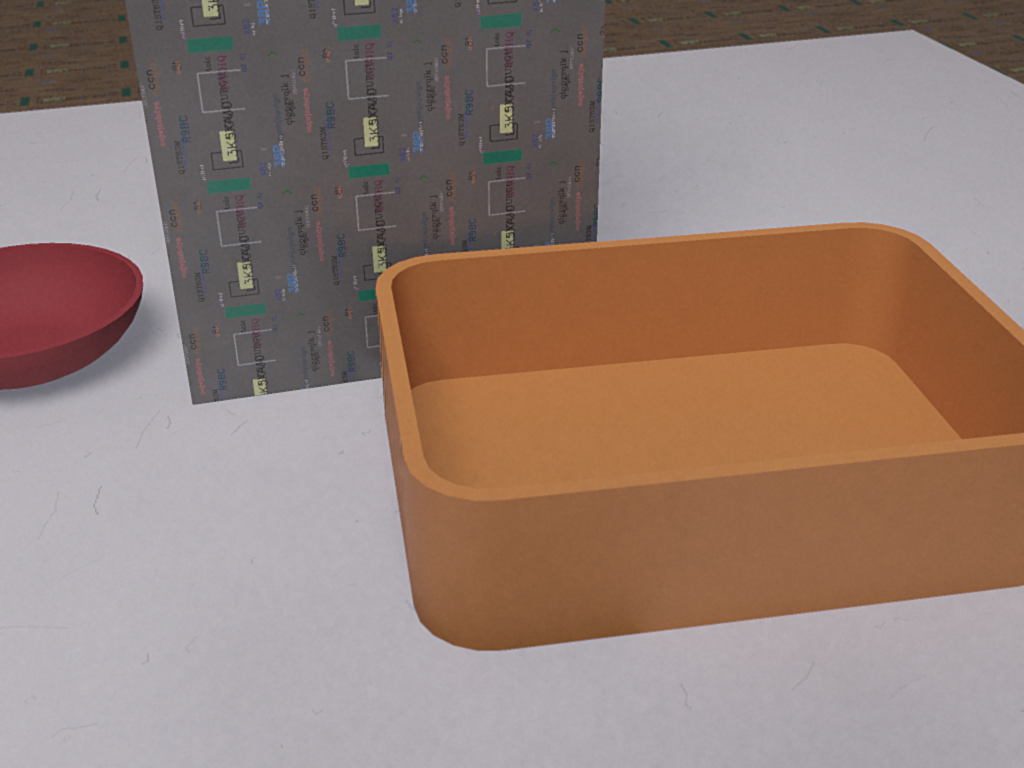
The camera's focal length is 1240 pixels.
From where this photo was taken, how far away is the bin near (694, 395)?
=> 0.499 m
Tell me how far it is between the spot at pixel (480, 523) and the bin near (694, 395).
=> 0.171 m
How far is the spot at pixel (817, 444) from where the picture was taken?
=> 0.469 m
What depth would a depth sensor at the camera report for the spot at pixel (514, 411)?
=> 0.490 m
The spot at pixel (700, 591) — depth?
=> 0.381 m
